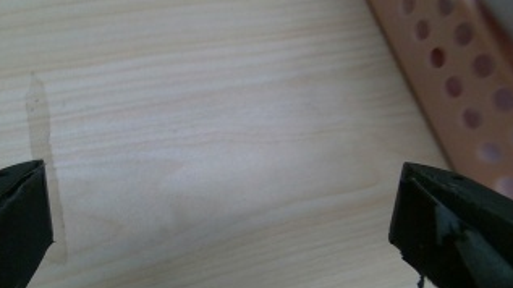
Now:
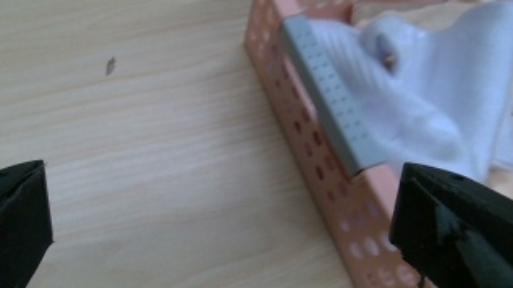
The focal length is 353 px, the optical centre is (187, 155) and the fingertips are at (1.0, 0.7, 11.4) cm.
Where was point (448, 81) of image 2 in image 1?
out of view
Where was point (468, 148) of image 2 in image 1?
out of view
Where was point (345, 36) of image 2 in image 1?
out of view
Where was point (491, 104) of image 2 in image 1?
out of view
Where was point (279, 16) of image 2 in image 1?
out of view
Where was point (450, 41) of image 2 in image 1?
out of view
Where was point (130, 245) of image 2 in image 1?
[192, 165]
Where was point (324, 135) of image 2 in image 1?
[487, 19]
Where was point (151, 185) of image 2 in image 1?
[219, 95]
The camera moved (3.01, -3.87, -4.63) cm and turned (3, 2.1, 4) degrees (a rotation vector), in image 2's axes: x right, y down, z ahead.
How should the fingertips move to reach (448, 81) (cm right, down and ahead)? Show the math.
In image 1: out of view, so can't triangulate
Depth ≈ 19.9 cm
Right of the camera ≈ 14.9 cm
Down from the camera ≈ -4.3 cm
Offset = (right, down, depth) − fingertips = (14.9, -4.3, 19.9) − (1.0, 0.7, 11.4) = (13.9, -5.0, 8.5) cm
Between the fingers? no
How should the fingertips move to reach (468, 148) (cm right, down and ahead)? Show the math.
In image 1: out of view, so can't triangulate
Depth ≈ 17.9 cm
Right of the camera ≈ 14.4 cm
Down from the camera ≈ -0.4 cm
Offset = (right, down, depth) − fingertips = (14.4, -0.4, 17.9) − (1.0, 0.7, 11.4) = (13.4, -1.1, 6.5) cm
Between the fingers? no
